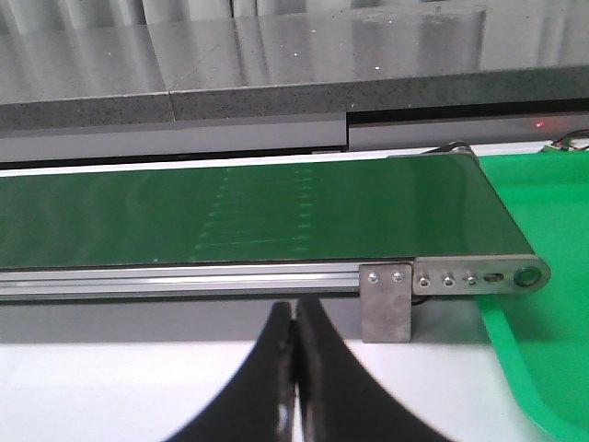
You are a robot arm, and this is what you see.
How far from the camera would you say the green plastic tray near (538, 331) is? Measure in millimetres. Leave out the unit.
305

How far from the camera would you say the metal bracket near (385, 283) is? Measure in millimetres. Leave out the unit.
289

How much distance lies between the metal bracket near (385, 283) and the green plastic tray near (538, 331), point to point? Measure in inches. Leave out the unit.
4.4

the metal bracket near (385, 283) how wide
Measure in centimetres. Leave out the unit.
3.2

